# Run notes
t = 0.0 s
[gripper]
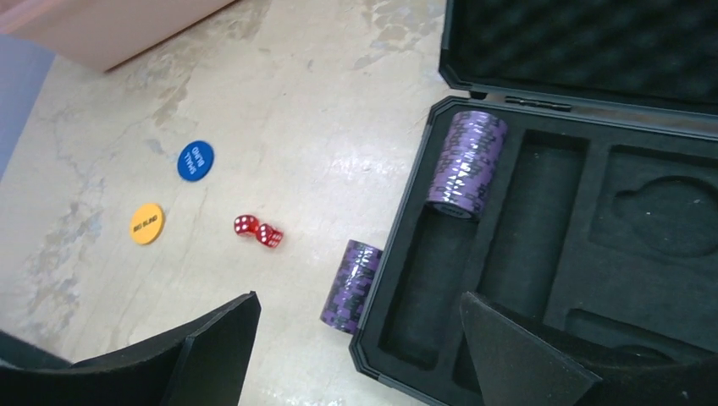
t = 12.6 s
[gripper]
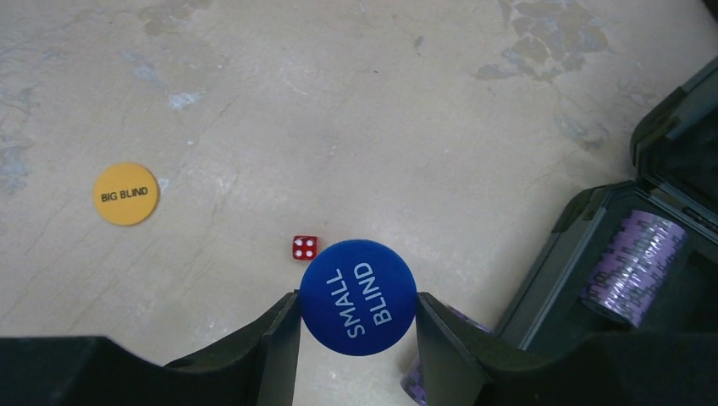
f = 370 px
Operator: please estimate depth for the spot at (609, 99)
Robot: It's roughly 30.1 centimeters from the lens.
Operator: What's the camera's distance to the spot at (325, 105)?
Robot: About 29.0 centimeters from the camera.
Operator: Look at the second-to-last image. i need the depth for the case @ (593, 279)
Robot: About 21.4 centimeters from the camera.
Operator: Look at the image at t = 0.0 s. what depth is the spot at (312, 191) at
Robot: 35.6 centimeters.
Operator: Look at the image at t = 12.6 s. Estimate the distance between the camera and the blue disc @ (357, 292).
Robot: The blue disc @ (357, 292) sits about 14.6 centimeters away.
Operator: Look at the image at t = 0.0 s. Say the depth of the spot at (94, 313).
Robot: Estimated at 41.1 centimeters.
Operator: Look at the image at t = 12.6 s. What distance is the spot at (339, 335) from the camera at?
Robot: 14.7 centimeters.
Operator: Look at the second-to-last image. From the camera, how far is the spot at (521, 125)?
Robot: Looks like 25.4 centimeters.
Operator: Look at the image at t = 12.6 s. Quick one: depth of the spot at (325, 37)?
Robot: 29.3 centimeters from the camera.
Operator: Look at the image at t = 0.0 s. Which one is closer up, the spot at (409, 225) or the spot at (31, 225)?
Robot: The spot at (409, 225), by the look of it.
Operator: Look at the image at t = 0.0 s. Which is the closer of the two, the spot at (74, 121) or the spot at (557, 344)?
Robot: The spot at (557, 344) is closer.
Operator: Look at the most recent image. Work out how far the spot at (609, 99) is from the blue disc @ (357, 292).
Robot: roughly 28.5 centimeters
